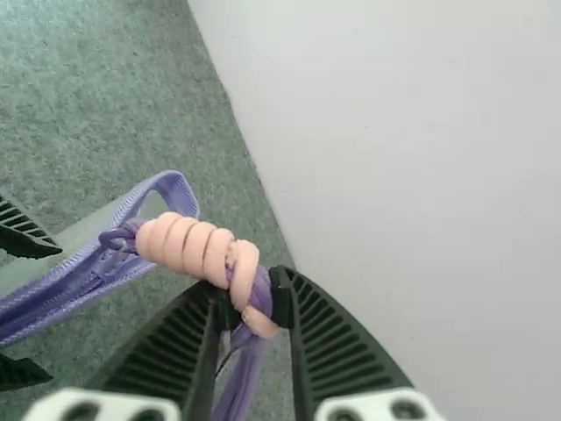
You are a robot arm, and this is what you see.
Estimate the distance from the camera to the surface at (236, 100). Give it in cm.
about 57.5 cm
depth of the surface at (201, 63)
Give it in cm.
about 56.5 cm
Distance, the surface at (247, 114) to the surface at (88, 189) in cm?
about 25.4 cm
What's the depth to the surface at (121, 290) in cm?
about 38.2 cm
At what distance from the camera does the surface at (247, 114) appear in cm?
about 56.9 cm
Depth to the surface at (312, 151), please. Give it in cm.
about 51.8 cm
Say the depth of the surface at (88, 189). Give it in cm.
about 39.0 cm
